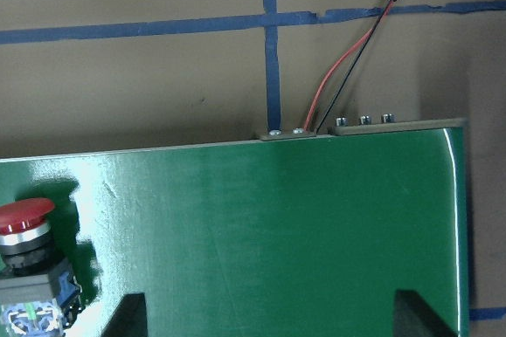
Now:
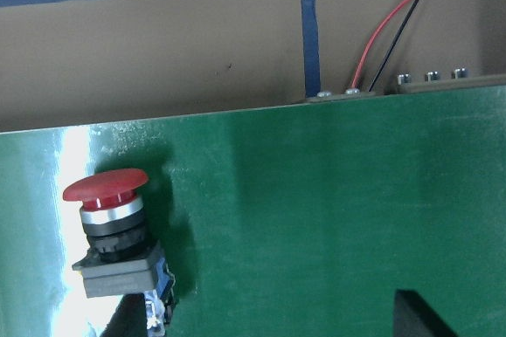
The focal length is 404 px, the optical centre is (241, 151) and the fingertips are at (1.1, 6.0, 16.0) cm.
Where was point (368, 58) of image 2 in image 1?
[321, 96]
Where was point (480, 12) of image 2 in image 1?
[419, 58]
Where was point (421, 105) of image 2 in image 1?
[353, 146]
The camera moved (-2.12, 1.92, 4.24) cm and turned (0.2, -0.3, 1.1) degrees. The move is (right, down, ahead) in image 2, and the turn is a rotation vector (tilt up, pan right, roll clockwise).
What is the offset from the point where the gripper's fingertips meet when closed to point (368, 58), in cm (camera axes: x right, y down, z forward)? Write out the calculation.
In image 1: (321, 96)
Lens distortion: small
With the camera's turn undone = (321, 96) rotated by (-0.2, 0.3, -1.1) degrees = (322, 96)
Shift in x = 322 - 368 = -46 px
Pixels from centre = 322 - 241 = 81 px
Depth = (focal length × move right - pixels from centre × move ahead) / shift = (404 × (-2.12) - 81 × 4.24) / (-46) = (-856.48 - 343.44) / (-46) = -1199.92 / (-46) = 26.1 cm
Right of the camera = (x - centre x) × depth / focal length = (368 - 241) × 26.1 / 404 = 8.2 cm
Down from the camera = (y - centre y) × depth / focal length = (58 - 151) × 26.1 / 404 = -6.0 cm
Offset = (right, down, depth) - fingertips = (8.2, -6.0, 26.1) - (1.1, 6.0, 16.0) = (7.1, -12.0, 10.1) cm
Would the fingertips close on that exact spot? no
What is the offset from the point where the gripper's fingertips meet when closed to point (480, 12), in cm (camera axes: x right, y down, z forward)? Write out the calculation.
In image 1: (419, 58)
Lens distortion: small
With the camera's turn undone = (419, 58) rotated by (-0.2, 0.3, -1.1) degrees = (420, 56)
Shift in x = 420 - 480 = -60 px
Pixels from centre = 420 - 241 = 179 px
Depth = (focal length × move right - pixels from centre × move ahead) / shift = (404 × (-2.12) - 179 × 4.24) / (-60) = (-856.48 - 758.96) / (-60) = -1615.44 / (-60) = 26.9 cm
Right of the camera ≈ 16.0 cm
Down from the camera ≈ -9.4 cm
Offset = (right, down, depth) - fingertips = (16.0, -9.4, 26.9) - (1.1, 6.0, 16.0) = (14.9, -15.4, 10.9) cm
Would the fingertips close on that exact spot? no
